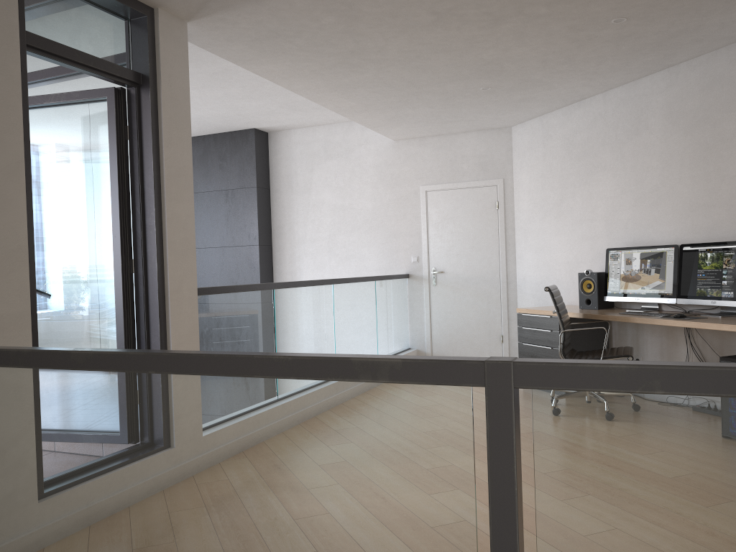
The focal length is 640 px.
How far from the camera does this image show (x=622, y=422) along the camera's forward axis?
44.4 inches

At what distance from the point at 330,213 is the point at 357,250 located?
1.96 feet

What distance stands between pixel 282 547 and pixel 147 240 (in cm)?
257

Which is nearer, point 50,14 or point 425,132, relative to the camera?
point 50,14

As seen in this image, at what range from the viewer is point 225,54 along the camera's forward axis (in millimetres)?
4414

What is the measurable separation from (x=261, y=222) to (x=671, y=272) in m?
4.92

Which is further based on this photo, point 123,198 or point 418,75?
point 418,75

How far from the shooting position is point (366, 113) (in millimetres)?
6234

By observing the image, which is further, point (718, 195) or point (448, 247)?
point (448, 247)

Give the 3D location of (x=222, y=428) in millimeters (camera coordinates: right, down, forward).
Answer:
(-334, 349, 1463)

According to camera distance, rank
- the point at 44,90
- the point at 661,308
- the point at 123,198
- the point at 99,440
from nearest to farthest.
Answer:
the point at 99,440 → the point at 123,198 → the point at 44,90 → the point at 661,308

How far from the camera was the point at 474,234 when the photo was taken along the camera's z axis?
7.29 metres

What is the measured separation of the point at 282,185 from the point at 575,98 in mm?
3851

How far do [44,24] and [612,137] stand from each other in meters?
4.56

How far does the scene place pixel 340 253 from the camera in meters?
7.96

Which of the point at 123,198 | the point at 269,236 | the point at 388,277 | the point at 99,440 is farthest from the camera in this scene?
the point at 269,236

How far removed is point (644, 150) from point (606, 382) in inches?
190

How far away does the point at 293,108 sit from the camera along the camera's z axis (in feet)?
23.5

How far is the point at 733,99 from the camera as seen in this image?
4.58 meters

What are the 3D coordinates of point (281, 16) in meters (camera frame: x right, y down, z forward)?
(-0.52, -1.55, 3.80)

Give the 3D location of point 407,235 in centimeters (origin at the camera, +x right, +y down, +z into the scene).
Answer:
(47, -48, 761)

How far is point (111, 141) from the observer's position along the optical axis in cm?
356

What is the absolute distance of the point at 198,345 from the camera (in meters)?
3.85
